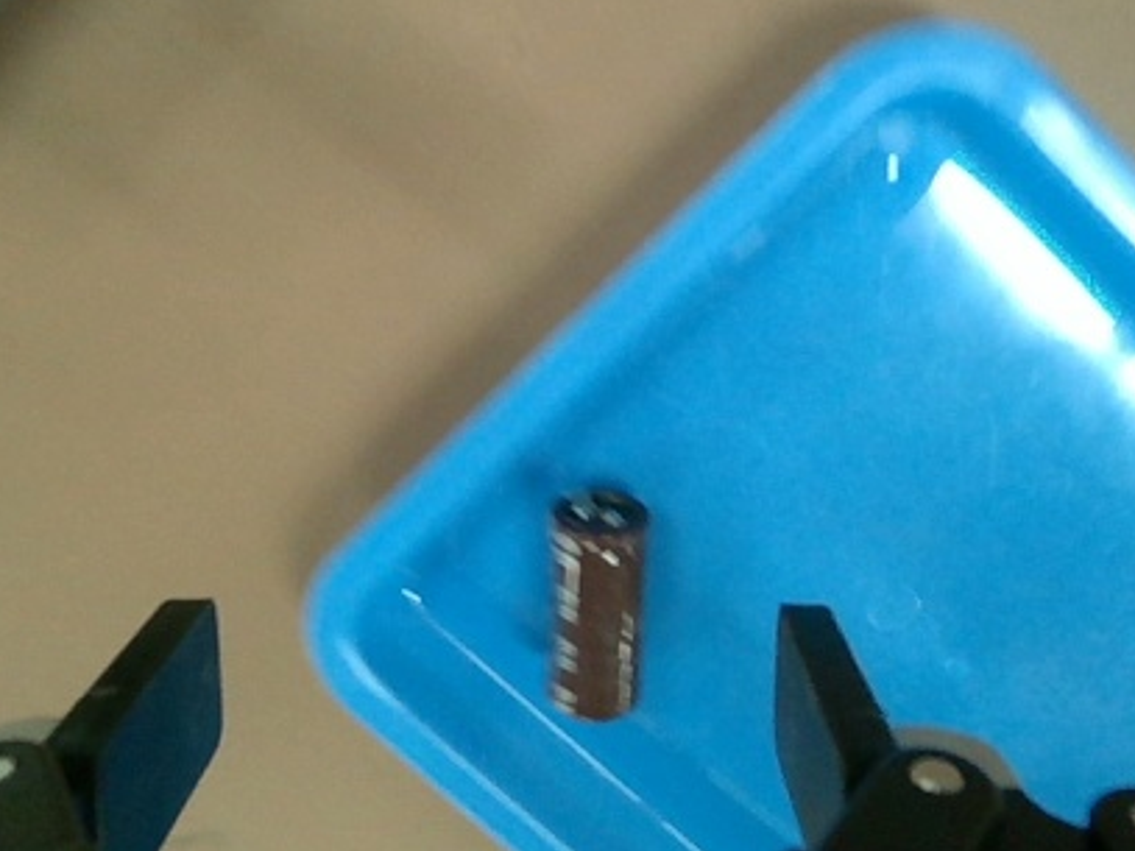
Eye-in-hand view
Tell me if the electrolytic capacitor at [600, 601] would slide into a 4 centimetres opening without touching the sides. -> yes
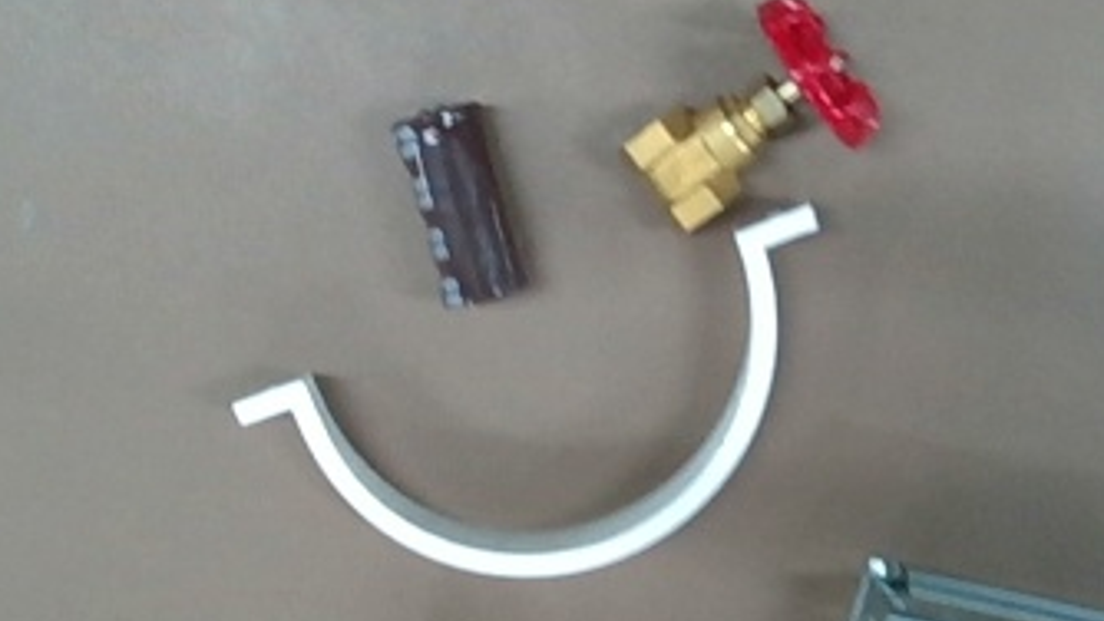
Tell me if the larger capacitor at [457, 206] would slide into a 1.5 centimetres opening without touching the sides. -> no
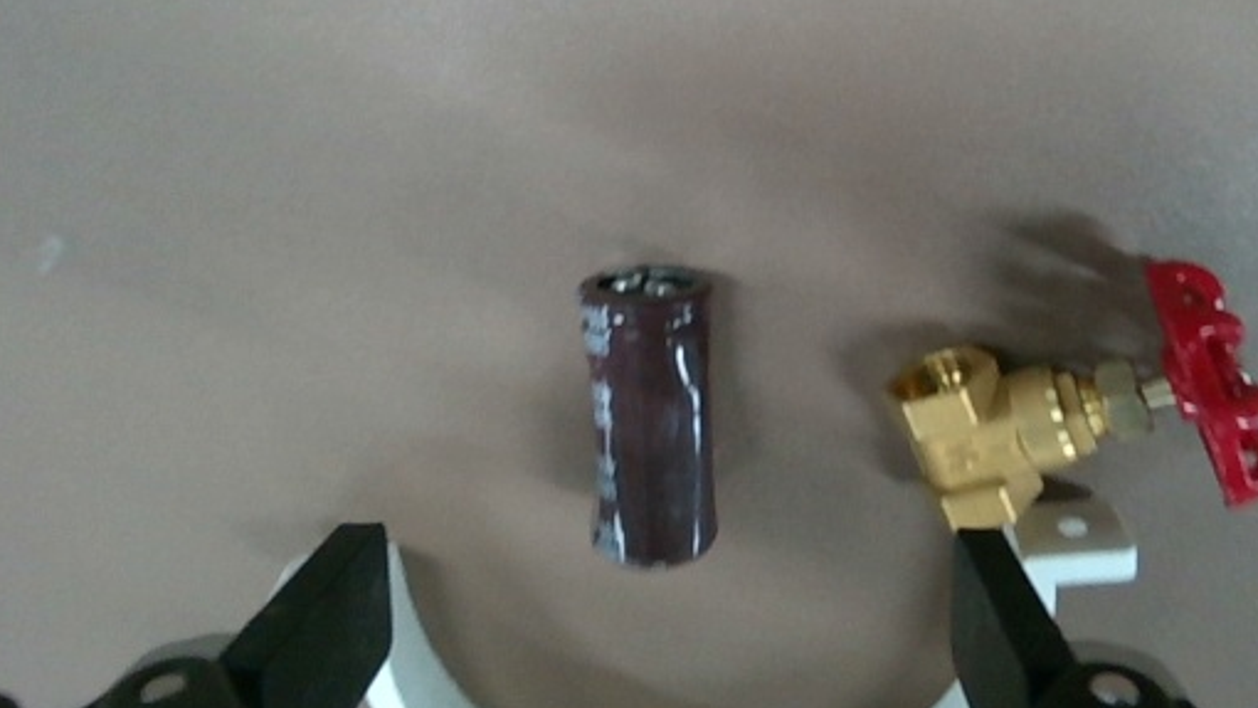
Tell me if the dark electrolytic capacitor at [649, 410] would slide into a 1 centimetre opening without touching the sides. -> no
